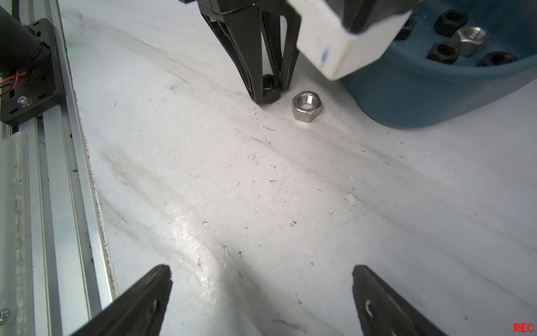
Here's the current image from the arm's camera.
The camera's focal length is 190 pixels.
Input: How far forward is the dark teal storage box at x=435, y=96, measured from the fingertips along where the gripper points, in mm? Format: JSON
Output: {"result_mm": 64}
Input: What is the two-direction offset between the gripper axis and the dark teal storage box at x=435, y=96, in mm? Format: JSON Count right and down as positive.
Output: {"right_mm": 110, "down_mm": -73}
